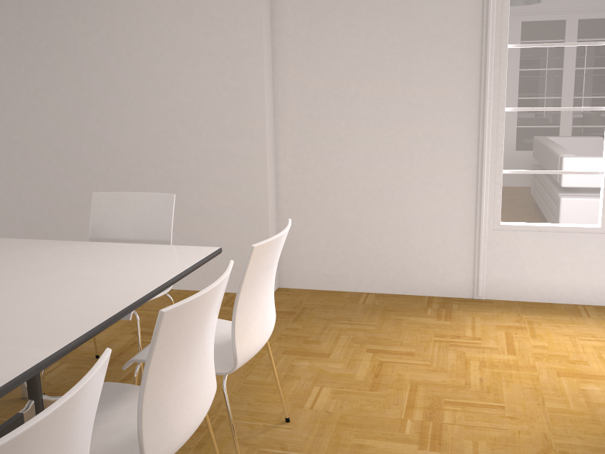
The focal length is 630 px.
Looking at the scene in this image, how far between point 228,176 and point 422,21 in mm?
1685

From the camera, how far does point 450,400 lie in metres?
2.97

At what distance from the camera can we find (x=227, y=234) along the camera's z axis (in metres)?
4.58

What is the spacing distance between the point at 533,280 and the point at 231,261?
295 centimetres

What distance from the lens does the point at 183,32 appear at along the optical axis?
435 cm

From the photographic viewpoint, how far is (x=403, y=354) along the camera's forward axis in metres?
3.51

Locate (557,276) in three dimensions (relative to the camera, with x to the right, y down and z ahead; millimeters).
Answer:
(1717, 335, 4239)

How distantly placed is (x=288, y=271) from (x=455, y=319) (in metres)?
1.30

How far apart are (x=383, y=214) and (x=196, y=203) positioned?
1343mm

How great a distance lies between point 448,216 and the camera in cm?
434

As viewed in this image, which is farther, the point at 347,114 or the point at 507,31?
the point at 347,114

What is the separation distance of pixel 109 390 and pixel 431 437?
52.9 inches

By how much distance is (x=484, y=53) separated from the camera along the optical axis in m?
4.05

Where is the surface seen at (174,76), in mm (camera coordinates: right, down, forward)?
(-893, -1051, 4439)

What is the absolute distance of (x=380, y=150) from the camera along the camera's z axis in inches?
172

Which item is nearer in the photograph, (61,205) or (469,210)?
(469,210)

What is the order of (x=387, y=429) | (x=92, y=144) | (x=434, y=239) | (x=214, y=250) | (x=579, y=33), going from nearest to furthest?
(x=387, y=429), (x=214, y=250), (x=579, y=33), (x=434, y=239), (x=92, y=144)

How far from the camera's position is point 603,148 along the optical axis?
4046 mm

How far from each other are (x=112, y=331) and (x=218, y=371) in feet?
6.23

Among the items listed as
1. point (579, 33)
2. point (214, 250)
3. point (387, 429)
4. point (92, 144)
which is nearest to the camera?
point (387, 429)

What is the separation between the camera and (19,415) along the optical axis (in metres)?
2.57

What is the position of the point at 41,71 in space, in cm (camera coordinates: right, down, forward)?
(-191, -114, 469)

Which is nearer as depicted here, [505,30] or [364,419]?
[364,419]
